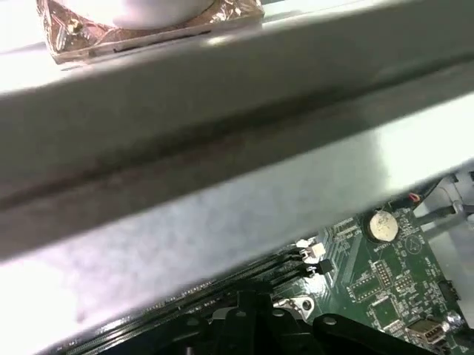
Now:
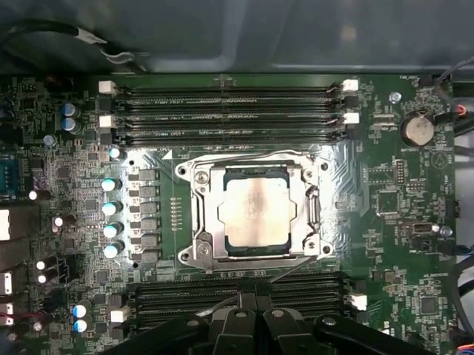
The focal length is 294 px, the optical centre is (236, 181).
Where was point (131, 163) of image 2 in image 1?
out of view
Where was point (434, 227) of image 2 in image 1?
[444, 327]
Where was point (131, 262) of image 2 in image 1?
out of view
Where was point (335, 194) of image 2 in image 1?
hidden
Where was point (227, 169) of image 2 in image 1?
out of view
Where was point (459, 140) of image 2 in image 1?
[418, 210]
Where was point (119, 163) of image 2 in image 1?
out of view
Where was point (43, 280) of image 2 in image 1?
out of view
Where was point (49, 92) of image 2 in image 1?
out of view
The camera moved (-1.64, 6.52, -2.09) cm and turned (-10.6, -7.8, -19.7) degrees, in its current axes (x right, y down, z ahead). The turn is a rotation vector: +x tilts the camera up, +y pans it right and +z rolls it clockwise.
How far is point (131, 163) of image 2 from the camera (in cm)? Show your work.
In image 1: out of view, so can't triangulate
Estimated depth ≈ 19.1 cm
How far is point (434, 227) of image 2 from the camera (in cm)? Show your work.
In image 1: (444, 327)
Lens distortion: small
Corrected for the turn = (444, 327) rotated by (10.6, 7.8, 19.7) degrees = (430, 342)
Parallax in y = 342 - 227 = 115 px
Pixels from centre = 342 - 181 = 161 px
Depth = (focal length × move down - pixels from centre × move ahead) / parallax = (294 × 6.52 - 161 × (-2.09)) / 115 = (1916.88 - (-336.49)) / 115 = 2253.37 / 115 = 19.6 cm
